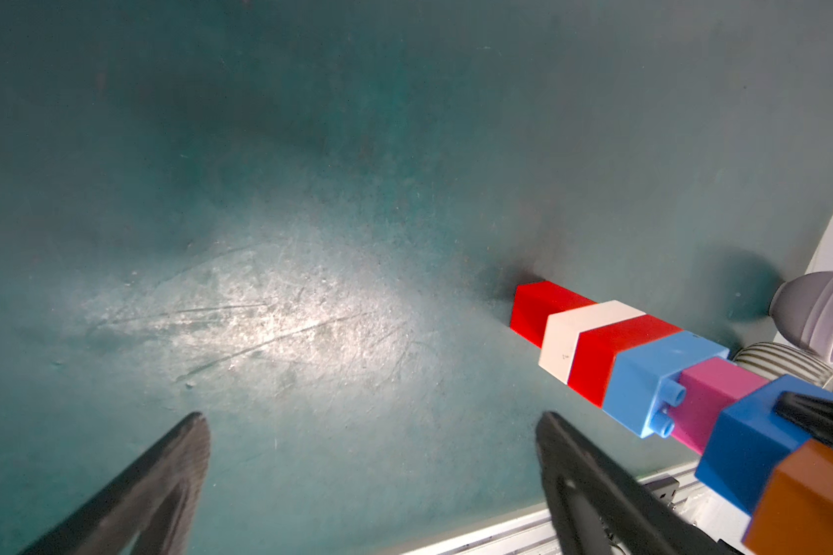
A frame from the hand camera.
[request] how far forward must the claw go to be level with the blue brick near (645, 387)
In mm, please. A rough figure will do.
[reply] 48
[request] Left of the end effector or right of it, where's the blue brick near (645, 387)?
[reply] right
